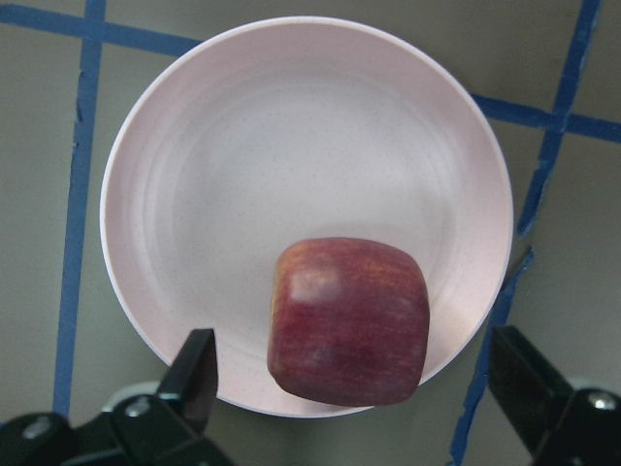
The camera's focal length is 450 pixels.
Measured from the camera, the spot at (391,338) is 0.173 meters away.
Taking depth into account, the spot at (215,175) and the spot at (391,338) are 0.121 meters apart.
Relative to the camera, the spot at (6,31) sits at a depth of 0.222 meters.
